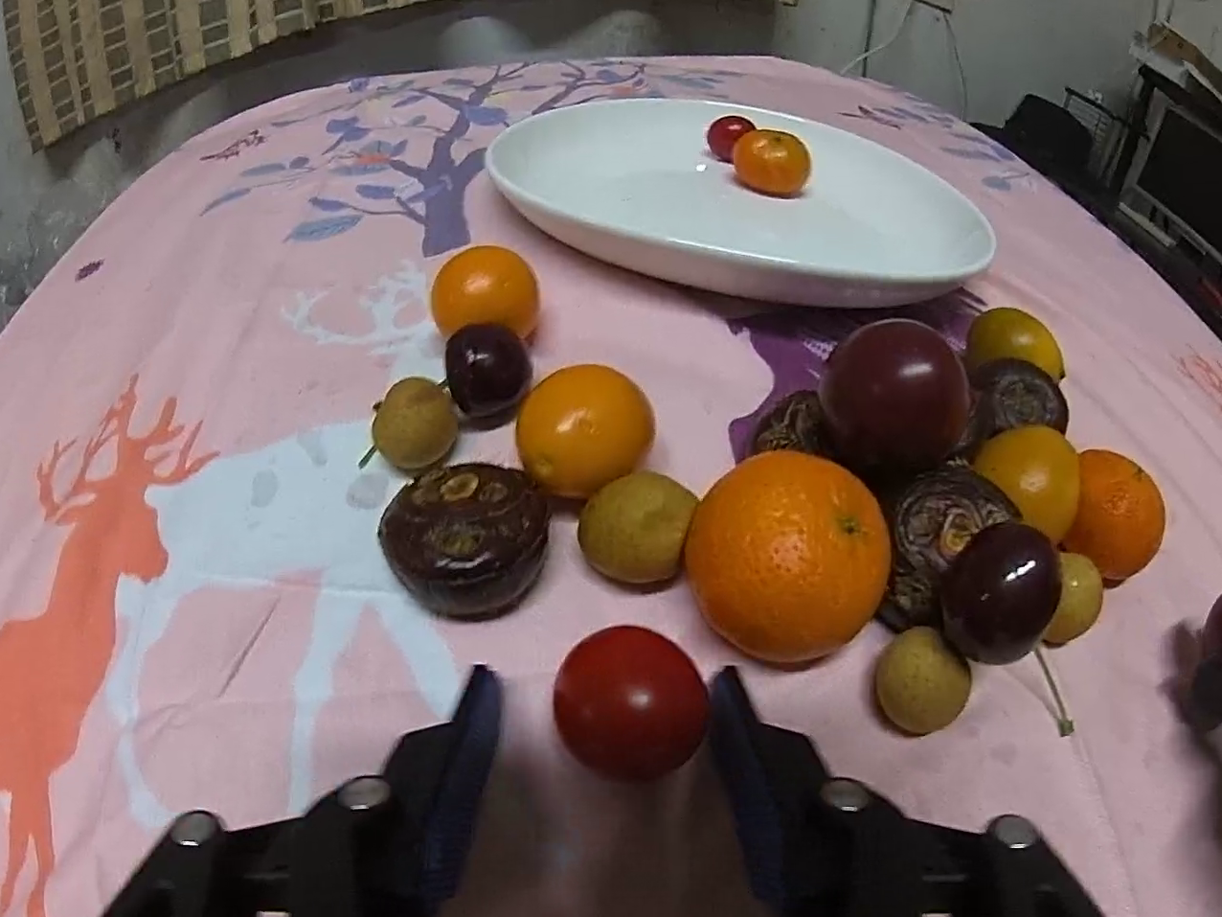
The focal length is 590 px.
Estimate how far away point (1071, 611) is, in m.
0.119
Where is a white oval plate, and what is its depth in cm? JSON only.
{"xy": [611, 194], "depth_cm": 26.2}
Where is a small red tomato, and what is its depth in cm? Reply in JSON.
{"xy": [631, 700], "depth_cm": 10.3}
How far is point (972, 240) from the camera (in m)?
0.221
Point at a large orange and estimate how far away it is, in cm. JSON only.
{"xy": [789, 555], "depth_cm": 10.8}
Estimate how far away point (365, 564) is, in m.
0.145
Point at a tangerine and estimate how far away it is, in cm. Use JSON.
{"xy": [771, 161], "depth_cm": 25.6}
